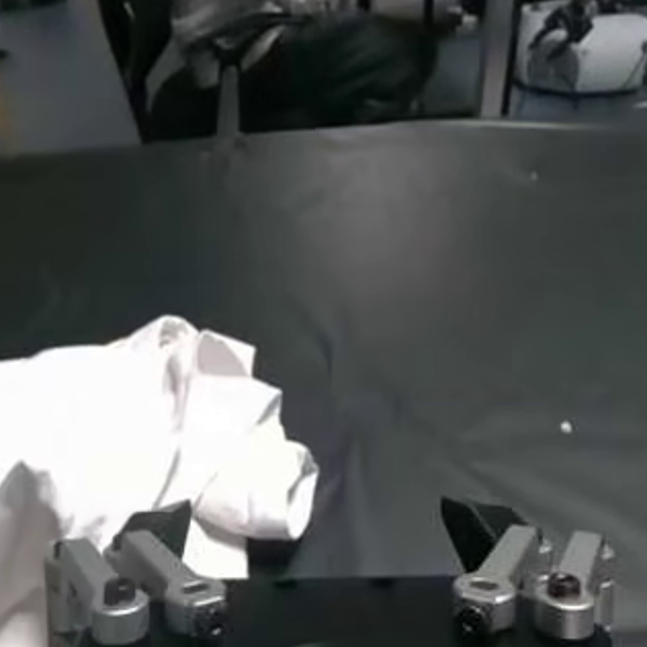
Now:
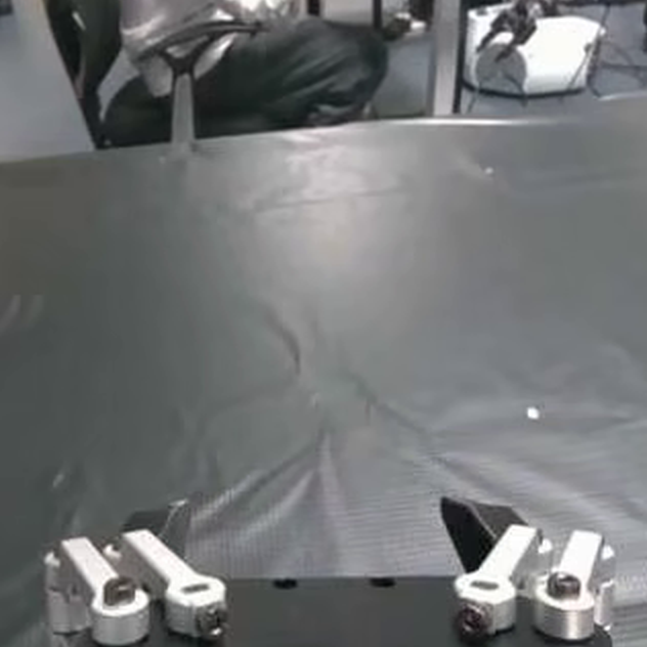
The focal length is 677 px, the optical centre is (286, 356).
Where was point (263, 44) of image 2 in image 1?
[310, 37]
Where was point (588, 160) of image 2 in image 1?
[637, 169]
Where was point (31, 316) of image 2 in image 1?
[71, 307]
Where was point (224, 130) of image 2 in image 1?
[268, 124]
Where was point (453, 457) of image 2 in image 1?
[482, 470]
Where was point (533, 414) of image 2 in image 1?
[566, 429]
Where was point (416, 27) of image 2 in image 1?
[468, 22]
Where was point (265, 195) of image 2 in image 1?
[305, 194]
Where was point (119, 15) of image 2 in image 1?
[170, 5]
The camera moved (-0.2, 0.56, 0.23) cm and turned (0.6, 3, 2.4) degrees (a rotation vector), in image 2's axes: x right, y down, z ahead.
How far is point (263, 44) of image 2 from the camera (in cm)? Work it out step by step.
In image 1: (310, 37)
Lens distortion: small
With the camera's turn undone = (310, 37) rotated by (-0.6, -3, -2.4) degrees = (261, 46)
Parallax in x = 261 - 263 = -2 px, too small to triangulate
Depth ≈ 157.3 cm
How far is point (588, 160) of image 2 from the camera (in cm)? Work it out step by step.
In image 1: (637, 169)
Lens distortion: small
With the camera's turn undone = (637, 169) rotated by (-0.6, -3, -2.4) degrees = (585, 168)
Parallax in y = 168 - 160 = 8 px, too small to triangulate
Depth ≈ 55.1 cm
